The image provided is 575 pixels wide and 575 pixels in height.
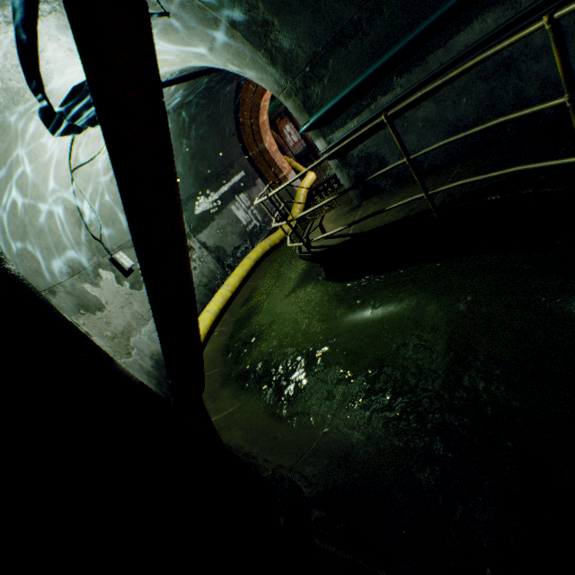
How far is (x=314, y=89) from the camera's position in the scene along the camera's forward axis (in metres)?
4.34

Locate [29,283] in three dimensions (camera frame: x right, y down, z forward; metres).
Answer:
(-1.39, -0.02, 1.55)

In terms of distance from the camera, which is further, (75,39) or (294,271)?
(294,271)

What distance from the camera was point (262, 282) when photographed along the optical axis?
8.34m

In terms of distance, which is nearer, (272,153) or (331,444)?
(331,444)

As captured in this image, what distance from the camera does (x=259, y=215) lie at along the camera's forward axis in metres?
10.4

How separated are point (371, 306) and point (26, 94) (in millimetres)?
5113

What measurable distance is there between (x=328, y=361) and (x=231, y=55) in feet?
15.2

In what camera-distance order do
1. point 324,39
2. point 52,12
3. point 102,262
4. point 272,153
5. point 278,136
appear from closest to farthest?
1. point 52,12
2. point 324,39
3. point 102,262
4. point 272,153
5. point 278,136

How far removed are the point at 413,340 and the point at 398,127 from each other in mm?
3119

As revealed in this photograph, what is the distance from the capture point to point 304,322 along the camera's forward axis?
5477mm

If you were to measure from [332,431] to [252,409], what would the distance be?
5.08 ft

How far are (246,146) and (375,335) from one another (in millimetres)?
9208

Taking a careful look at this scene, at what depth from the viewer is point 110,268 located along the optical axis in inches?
233

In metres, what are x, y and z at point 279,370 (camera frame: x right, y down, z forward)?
(-0.12, 1.33, 4.59)

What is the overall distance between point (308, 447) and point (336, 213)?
4.39m

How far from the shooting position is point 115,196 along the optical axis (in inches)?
247

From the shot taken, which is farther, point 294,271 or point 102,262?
point 294,271

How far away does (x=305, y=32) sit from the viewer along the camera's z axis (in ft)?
12.5

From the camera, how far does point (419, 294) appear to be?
13.3ft

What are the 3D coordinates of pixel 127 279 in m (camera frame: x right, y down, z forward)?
(-3.45, -0.16, 6.18)

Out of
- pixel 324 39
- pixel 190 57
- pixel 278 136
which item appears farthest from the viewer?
pixel 278 136

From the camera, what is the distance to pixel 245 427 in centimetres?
378
